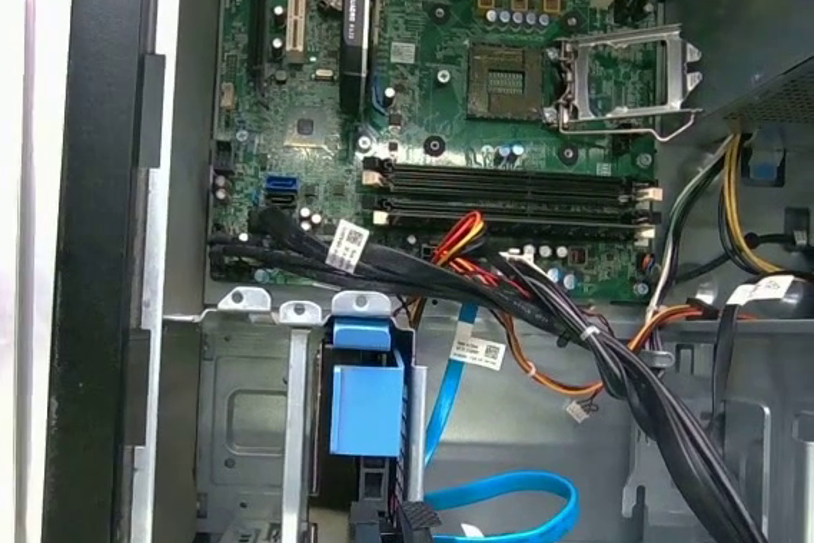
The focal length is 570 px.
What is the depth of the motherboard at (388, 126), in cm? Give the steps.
Real size: about 22.0 cm
Endpoints: (216, 124), (628, 130)
Size in pixels = sqrt((628 - 216)^2 + (130 - 124)^2) = 412 px
Distance from the camera = focal length * real size / size in pixels = 570 * 22.0 / 412 = 30.4 cm
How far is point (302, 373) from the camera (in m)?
0.169
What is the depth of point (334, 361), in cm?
17.0
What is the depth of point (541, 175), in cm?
30.6
